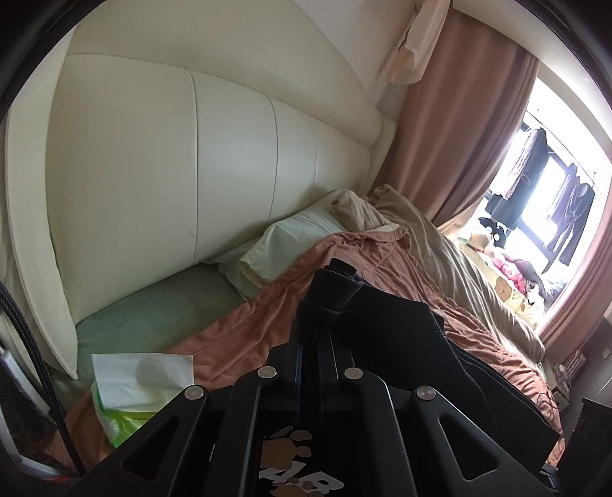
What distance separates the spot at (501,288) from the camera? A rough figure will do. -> 129 centimeters.
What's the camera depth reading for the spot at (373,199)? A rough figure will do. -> 114 centimeters.
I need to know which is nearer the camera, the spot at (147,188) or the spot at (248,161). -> The spot at (147,188).
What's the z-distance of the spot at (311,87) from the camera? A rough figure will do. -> 47 centimeters.
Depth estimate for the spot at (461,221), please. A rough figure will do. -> 123 centimeters.
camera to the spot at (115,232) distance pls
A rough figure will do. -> 23 centimeters.
